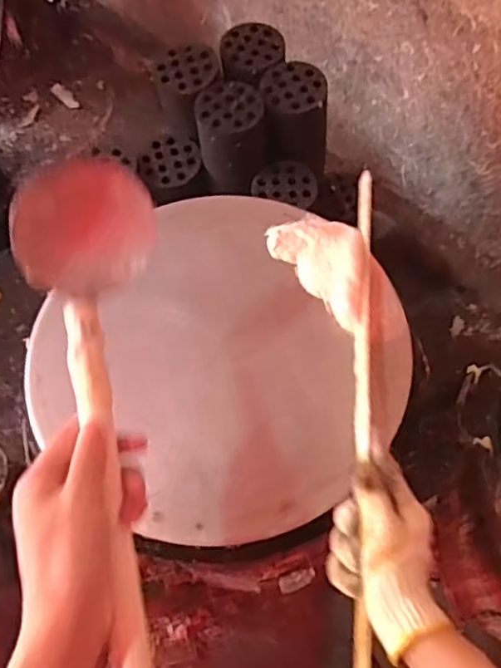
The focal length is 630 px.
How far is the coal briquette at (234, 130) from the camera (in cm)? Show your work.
Opposite edges: (228, 81), (233, 194)
Actual span ≈ 16.9 cm
Span in pixels = sqrt((233 - 228)^2 + (194 - 81)^2) = 113 px
Distance from the camera = focal length * actual span / span in pixels = 630 * 16.9 / 113 = 94.2 cm
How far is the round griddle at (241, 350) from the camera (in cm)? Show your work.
Opposite edges: (23, 371), (413, 371)
Actual span ≈ 38.2 cm
Span in pixels = 413 - 23 = 390 px
Distance from the camera = focal length * actual span / span in pixels = 630 * 38.2 / 390 = 61.7 cm
